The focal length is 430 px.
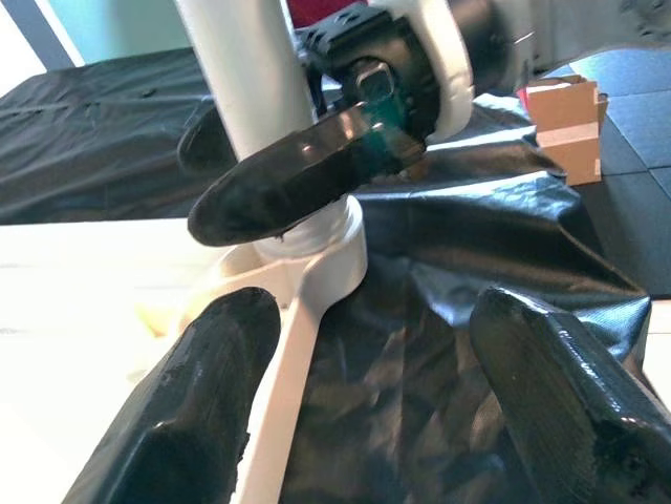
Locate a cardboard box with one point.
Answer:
[566, 127]

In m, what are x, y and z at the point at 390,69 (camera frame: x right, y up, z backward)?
(0.017, 0.064, -0.147)

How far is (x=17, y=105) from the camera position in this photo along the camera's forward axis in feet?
1.68

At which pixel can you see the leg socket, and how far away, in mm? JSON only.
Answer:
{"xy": [315, 242], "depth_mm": 177}

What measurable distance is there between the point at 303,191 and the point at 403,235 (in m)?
0.09

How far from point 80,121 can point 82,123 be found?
0.034ft

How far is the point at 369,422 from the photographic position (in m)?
0.15

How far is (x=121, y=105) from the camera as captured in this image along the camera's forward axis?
41.7cm

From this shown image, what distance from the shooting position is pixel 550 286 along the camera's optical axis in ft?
0.60

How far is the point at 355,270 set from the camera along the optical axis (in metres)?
0.19

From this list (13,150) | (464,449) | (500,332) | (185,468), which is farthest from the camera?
(13,150)

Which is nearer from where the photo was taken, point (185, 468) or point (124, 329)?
point (185, 468)

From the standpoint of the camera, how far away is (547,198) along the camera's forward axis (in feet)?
0.69

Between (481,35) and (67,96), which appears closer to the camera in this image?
(481,35)

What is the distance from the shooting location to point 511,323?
0.08 meters

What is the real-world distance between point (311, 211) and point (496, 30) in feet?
0.32

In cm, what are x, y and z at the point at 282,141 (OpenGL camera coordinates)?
(-1.9, 3.7, -14.0)

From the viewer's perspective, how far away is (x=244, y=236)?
0.15m

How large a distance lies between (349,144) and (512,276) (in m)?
0.10
